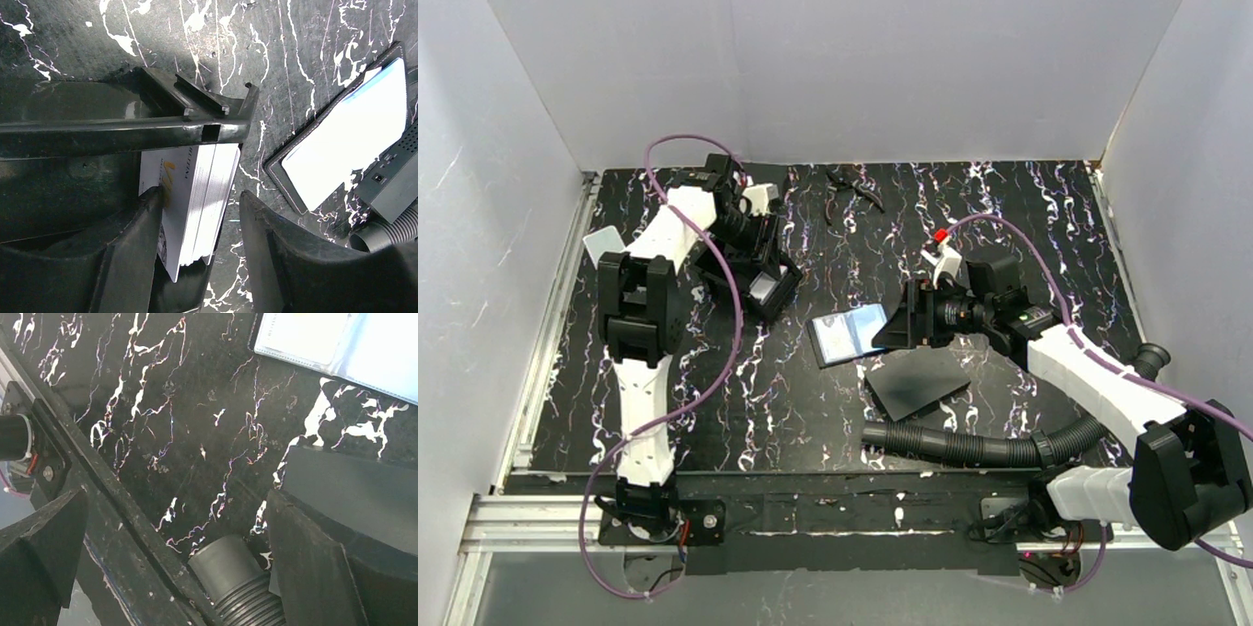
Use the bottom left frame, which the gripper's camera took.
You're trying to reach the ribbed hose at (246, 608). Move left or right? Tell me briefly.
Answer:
Easy: right.
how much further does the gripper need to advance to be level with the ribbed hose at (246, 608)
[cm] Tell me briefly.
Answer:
0.6 centimetres from the fingertips.
